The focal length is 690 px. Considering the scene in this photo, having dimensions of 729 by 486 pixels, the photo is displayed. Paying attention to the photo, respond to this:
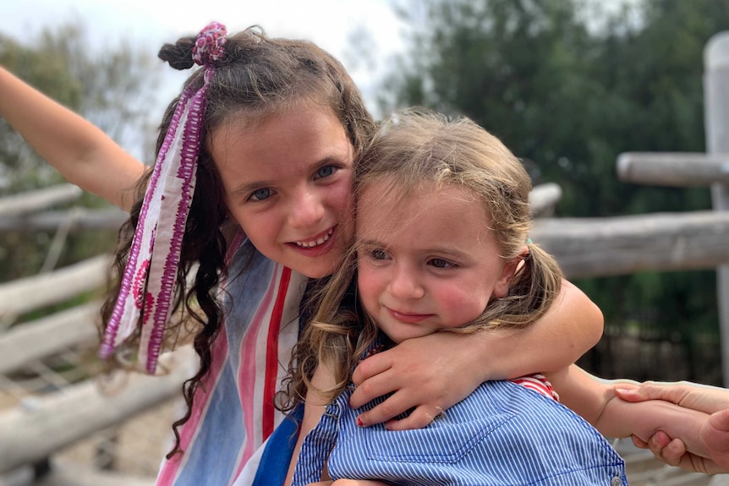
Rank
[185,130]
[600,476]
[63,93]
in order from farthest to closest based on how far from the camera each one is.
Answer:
[63,93]
[185,130]
[600,476]

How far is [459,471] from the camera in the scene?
81cm

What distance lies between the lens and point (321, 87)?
104cm

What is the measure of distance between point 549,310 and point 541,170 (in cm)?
588

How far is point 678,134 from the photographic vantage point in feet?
20.9

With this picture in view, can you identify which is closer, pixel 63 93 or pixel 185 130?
pixel 185 130

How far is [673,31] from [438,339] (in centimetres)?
655

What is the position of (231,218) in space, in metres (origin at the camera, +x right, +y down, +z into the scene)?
(-0.23, -0.04, 1.17)

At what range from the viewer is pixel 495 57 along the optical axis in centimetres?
696

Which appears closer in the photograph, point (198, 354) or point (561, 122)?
point (198, 354)

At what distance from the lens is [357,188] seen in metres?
1.01

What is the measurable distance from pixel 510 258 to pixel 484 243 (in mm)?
67

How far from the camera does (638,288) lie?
6211mm

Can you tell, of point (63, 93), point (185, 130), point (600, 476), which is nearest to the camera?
point (600, 476)

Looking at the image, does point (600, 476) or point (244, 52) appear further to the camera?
point (244, 52)

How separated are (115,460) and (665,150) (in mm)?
5399

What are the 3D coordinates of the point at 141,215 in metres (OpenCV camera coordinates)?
(-0.35, -0.04, 1.07)

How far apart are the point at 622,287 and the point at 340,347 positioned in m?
5.88

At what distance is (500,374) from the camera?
0.93 metres

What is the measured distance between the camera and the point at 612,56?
22.2 ft

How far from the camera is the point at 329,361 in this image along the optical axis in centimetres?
97

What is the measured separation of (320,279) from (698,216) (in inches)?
101

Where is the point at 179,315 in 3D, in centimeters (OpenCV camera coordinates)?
(-37, 14, 136)
